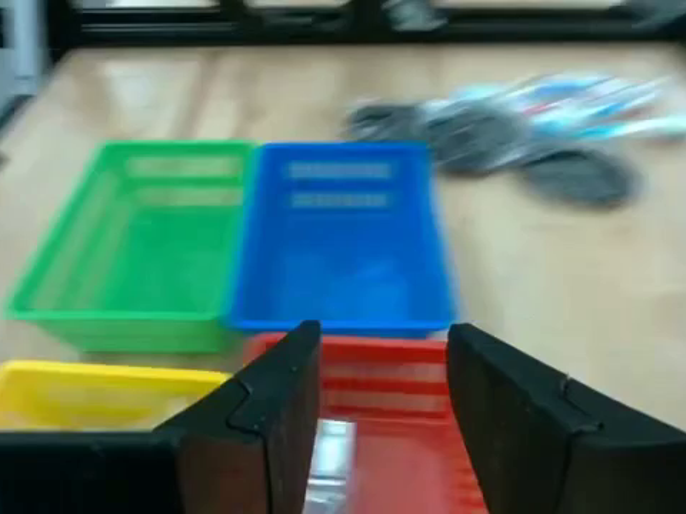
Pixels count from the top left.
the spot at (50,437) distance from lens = 3.6 cm
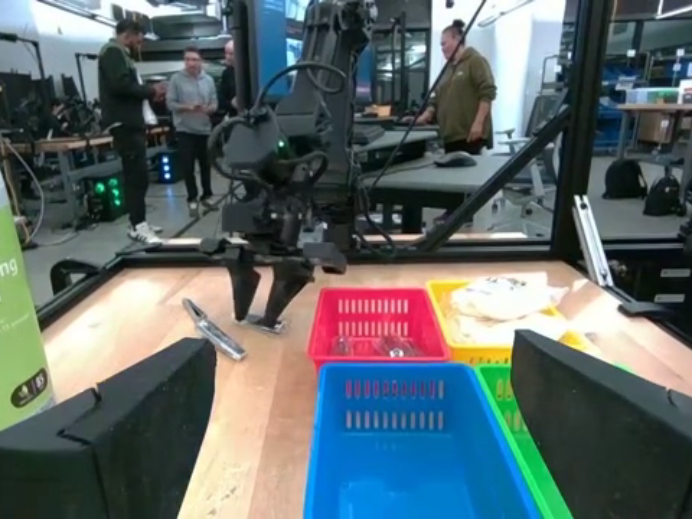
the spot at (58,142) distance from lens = 331.2 cm
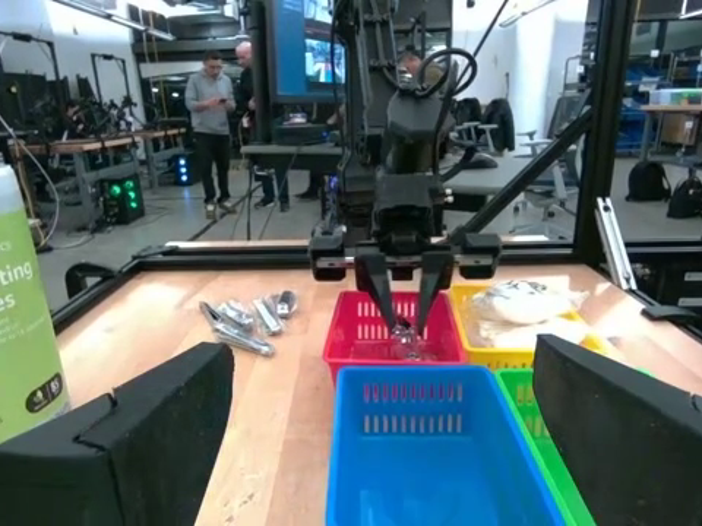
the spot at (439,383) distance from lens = 36.5 cm
